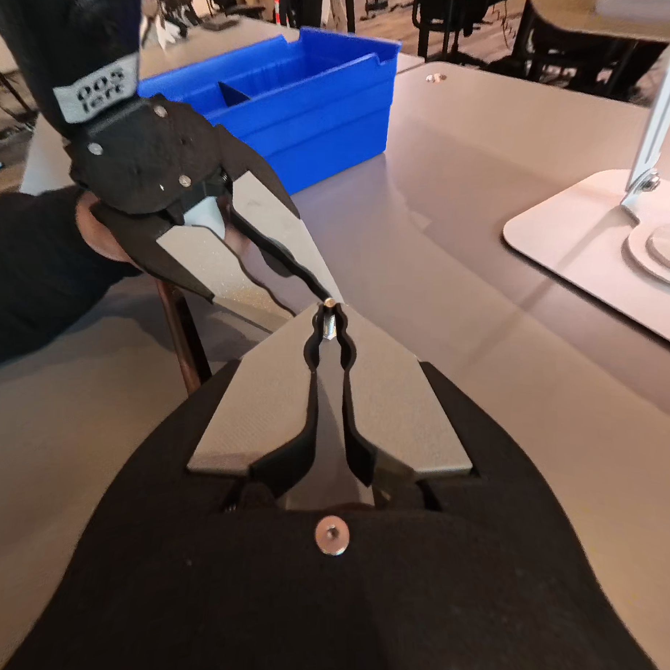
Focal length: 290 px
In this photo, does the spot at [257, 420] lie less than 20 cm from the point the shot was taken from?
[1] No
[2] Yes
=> 2
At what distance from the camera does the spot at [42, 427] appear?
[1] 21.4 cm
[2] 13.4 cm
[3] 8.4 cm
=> 1
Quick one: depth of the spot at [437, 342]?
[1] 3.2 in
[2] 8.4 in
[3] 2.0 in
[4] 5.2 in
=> 2
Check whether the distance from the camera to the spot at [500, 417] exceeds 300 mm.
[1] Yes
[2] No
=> 2
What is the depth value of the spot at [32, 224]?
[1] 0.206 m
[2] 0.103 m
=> 1
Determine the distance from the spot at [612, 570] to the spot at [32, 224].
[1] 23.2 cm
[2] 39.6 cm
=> 2
